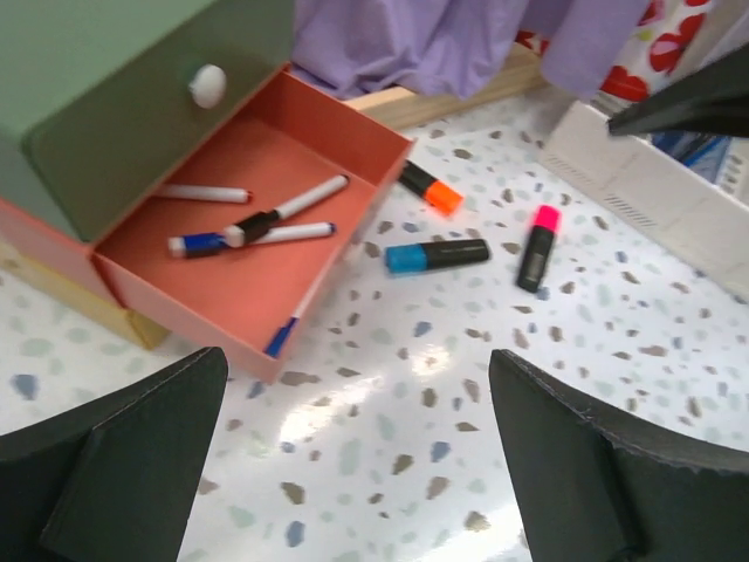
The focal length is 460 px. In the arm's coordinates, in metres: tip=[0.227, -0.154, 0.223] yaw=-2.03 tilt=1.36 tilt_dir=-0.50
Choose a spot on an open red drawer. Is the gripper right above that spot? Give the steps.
Open red drawer: pixel (233, 224)
Where the gripper would land: (302, 461)
Gap right in the image ≈ -0.063 m
Gap up in the image ≈ 0.128 m
Image right, in the arm's axes = (cos(yaw), sin(yaw)) = (cos(-2.03), sin(-2.03)) = (-0.443, -0.896)
Image up, in the arm's axes = (-sin(yaw), cos(yaw)) = (0.896, -0.443)
Move = gap right × image right + gap up × image up = -0.063 × (-0.443, -0.896) + 0.128 × (0.896, -0.443) = (0.143, 0.000) m
Goal = tip + move = (0.227, -0.154) + (0.143, 0.000) = (0.370, -0.154) m
Distance to move = √(0.143² + 0.000²) = 0.143 m
Lined up (within 0.02 m)? 0.143 ≥ 0.02, so no
